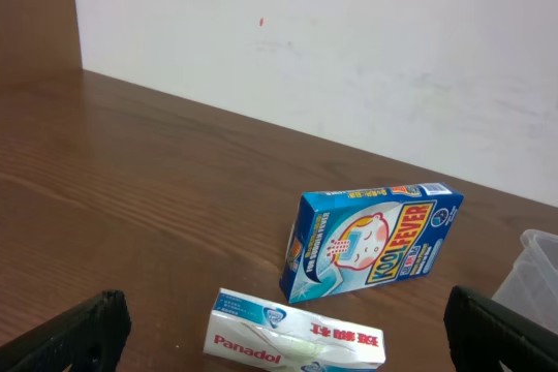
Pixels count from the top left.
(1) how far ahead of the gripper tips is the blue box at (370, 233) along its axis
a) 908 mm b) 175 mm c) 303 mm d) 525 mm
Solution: b)
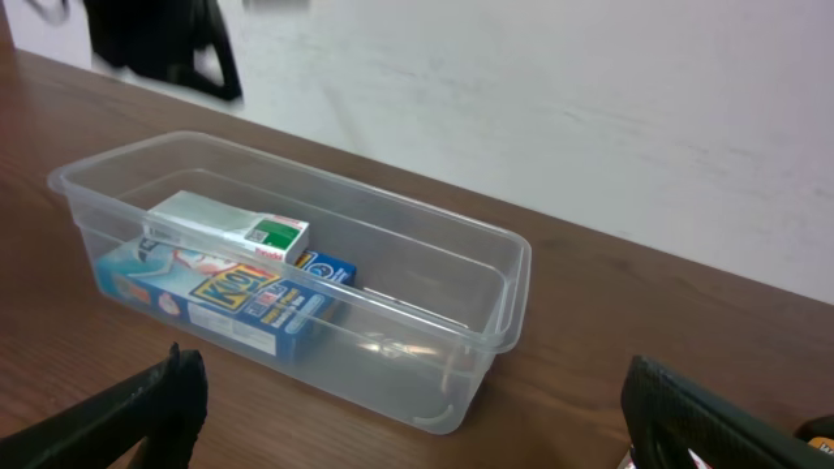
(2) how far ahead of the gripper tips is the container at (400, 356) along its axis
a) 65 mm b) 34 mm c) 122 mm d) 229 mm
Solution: c)
